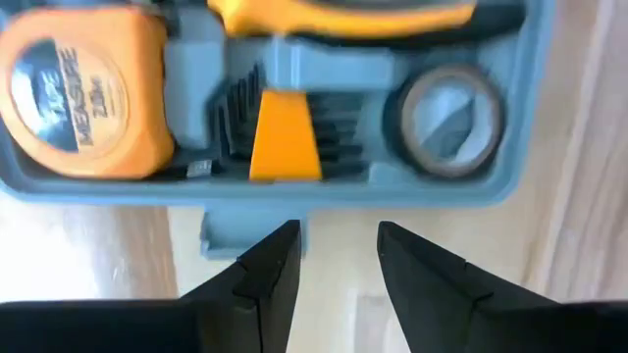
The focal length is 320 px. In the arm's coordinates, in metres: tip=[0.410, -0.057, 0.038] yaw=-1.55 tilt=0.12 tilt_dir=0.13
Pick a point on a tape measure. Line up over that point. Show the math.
Tape measure: at (81, 65)
Spot straight below the gripper: (339, 200)
Gap right in the picture ≈ -0.087 m
Gap up in the picture ≈ 0.058 m
Picture right, in the arm's axes = (cos(yaw), sin(yaw)) = (cos(-1.55), sin(-1.55)) = (0.021, -1.000)
Picture up, in the arm's axes = (-sin(yaw), cos(yaw)) = (1.000, 0.021)
Move = gap right * picture right + gap up * picture up = -0.087 * (0.021, -1.000) + 0.058 * (1.000, 0.021) = (0.056, 0.088) m
New position = tip + move = (0.410, -0.057) + (0.056, 0.088) = (0.466, 0.031) m
Distance to move = sqrt(0.056^2 + 0.088^2) = 0.104 m
Lined up before the move (within 0.02 m)? 0.104 >= 0.02, so no
